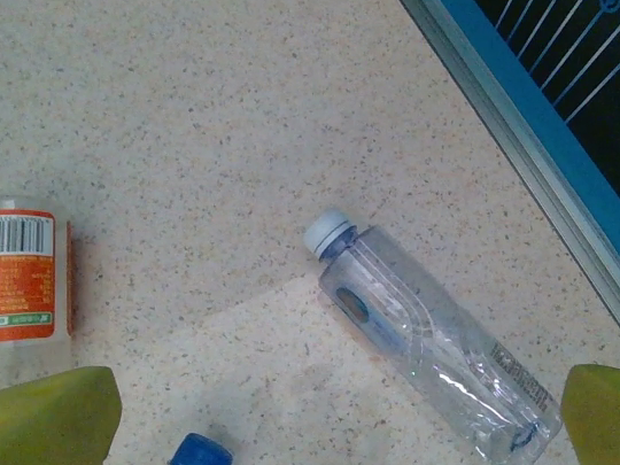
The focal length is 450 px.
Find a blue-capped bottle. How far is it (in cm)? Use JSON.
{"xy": [472, 380], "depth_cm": 24.6}
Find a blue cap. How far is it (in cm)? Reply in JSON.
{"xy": [201, 463], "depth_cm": 23.2}
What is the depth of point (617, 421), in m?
0.077
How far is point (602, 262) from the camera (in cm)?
32.3
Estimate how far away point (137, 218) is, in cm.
32.5
